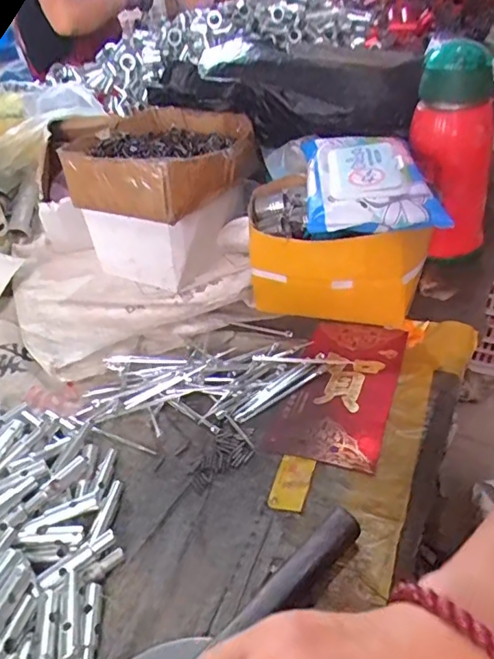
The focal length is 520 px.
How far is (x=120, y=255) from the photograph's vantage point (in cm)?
61.1

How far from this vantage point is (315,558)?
0.306 m

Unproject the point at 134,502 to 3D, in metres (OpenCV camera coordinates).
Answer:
(-0.081, 0.124, 0.373)

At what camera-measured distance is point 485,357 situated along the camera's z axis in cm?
128.8

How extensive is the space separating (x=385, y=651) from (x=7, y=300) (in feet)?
1.742

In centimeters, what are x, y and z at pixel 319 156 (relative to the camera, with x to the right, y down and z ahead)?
(7.0, -16.7, 50.2)

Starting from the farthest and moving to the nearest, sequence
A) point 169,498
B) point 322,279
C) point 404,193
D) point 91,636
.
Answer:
1. point 322,279
2. point 404,193
3. point 169,498
4. point 91,636

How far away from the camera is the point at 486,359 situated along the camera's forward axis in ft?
4.241

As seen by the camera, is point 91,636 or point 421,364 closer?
point 91,636

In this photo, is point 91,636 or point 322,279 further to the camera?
point 322,279

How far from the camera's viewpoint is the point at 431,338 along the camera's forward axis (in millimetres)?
473

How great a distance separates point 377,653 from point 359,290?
0.318 m

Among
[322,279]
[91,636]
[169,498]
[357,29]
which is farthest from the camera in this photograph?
[357,29]

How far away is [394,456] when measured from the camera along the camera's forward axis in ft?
1.246

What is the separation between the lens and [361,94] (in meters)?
0.568

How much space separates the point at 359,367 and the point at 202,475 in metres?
0.165

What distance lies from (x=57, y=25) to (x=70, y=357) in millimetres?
1298

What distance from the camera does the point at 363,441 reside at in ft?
1.280

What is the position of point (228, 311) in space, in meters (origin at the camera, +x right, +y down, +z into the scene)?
(-0.019, -0.019, 0.557)

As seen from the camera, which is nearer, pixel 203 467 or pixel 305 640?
pixel 305 640

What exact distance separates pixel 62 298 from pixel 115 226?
0.341 ft

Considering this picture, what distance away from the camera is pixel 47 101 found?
2.475 feet

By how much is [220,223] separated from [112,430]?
28.2 cm
